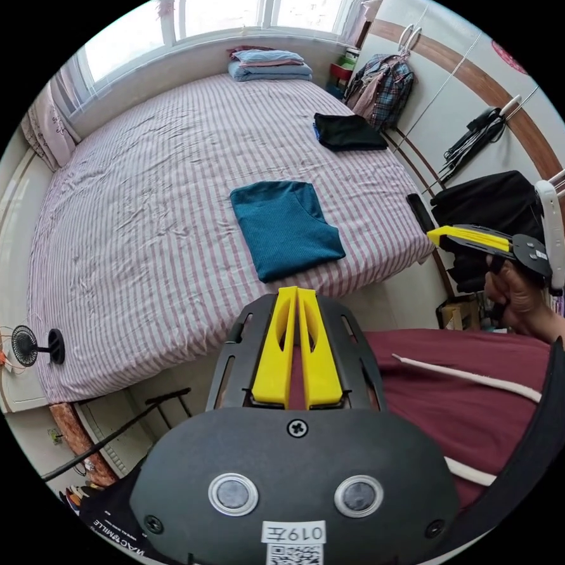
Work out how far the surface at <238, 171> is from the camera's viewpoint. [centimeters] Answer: 52.7
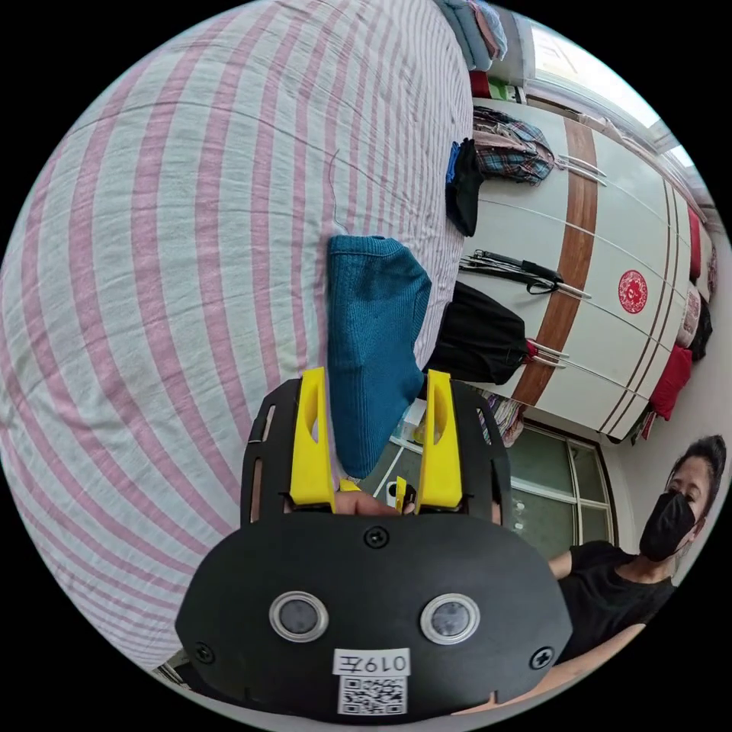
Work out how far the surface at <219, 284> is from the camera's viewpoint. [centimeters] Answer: 8.8
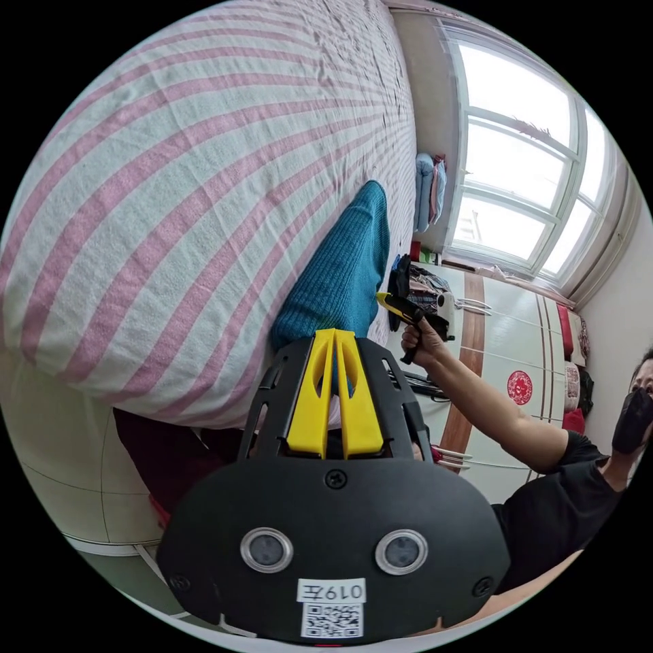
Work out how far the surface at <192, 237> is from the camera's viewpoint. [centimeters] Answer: 6.7
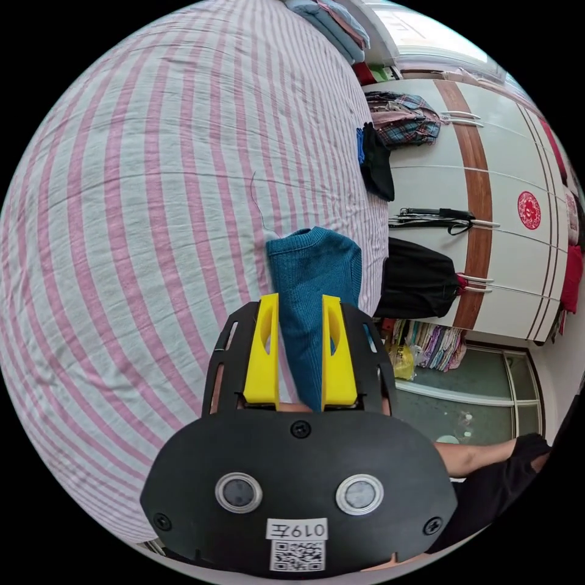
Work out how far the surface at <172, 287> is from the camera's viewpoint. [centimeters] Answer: 10.7
